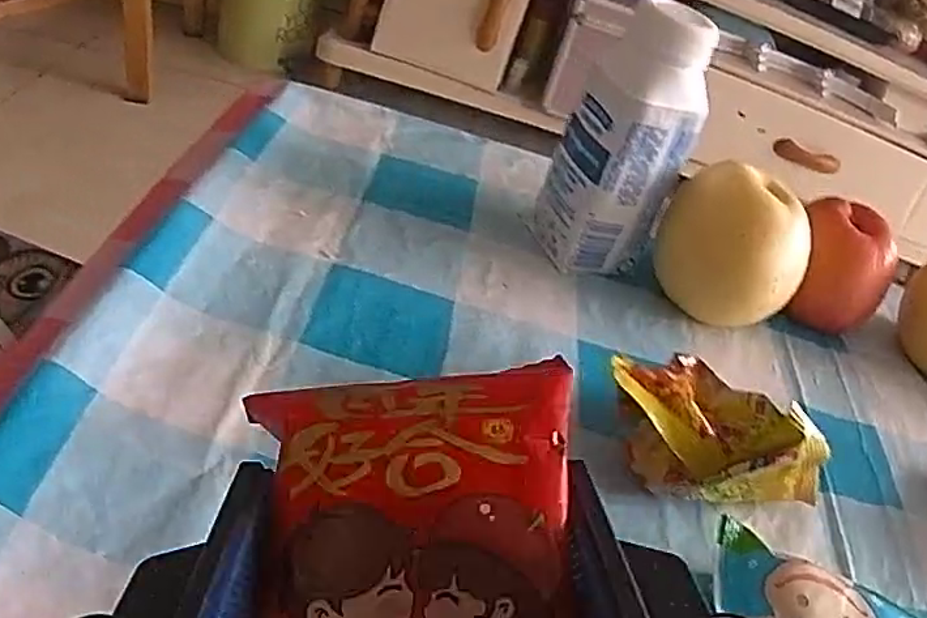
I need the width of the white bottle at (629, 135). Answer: It measures about 57 mm.
